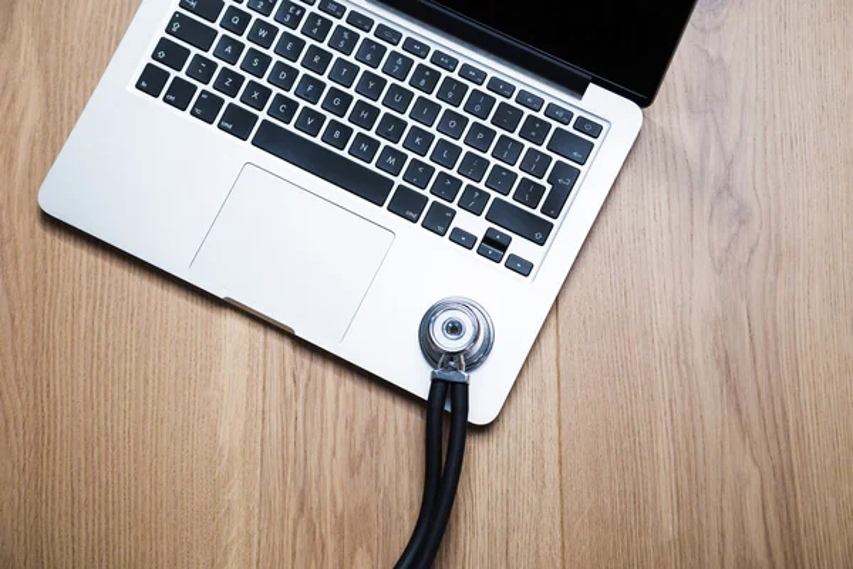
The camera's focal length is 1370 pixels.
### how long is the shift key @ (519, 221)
4.0 centimetres.

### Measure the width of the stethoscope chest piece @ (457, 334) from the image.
4.4 centimetres.

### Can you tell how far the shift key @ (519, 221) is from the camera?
84.3 centimetres.

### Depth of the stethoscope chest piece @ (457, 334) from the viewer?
81.6 centimetres.

